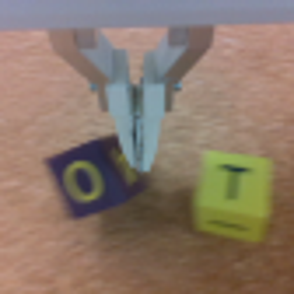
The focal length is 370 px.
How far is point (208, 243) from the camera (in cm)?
20.6
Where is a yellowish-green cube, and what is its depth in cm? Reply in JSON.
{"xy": [232, 201], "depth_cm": 18.2}
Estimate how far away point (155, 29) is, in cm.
31.1
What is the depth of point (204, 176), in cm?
19.0
